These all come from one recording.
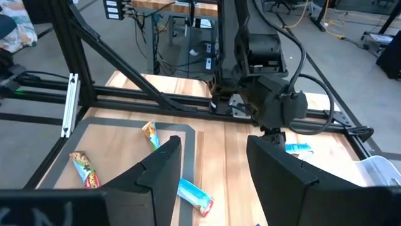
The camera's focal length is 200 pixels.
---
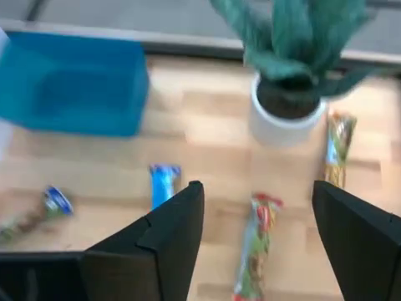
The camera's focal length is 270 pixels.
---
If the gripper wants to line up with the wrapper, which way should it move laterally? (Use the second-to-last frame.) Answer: Left
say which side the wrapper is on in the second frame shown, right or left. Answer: Right
